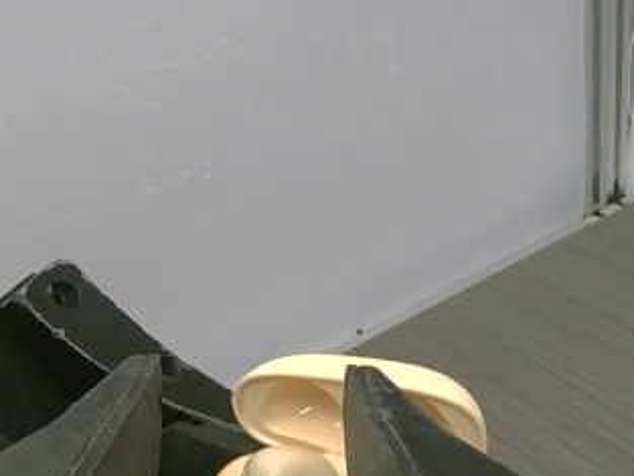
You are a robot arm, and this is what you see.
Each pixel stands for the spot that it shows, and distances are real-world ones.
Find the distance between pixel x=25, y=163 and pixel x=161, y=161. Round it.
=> 10 centimetres.
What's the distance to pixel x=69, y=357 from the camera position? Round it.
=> 18 centimetres.
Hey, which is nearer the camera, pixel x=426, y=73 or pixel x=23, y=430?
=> Pixel x=23, y=430.
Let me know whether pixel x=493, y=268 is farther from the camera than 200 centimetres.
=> Nope.
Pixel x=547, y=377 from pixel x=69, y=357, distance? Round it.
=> 48 centimetres.
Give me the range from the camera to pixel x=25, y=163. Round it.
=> 54 centimetres.
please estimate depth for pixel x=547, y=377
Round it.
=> 59 centimetres.
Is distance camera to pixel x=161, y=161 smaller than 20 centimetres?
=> Nope.
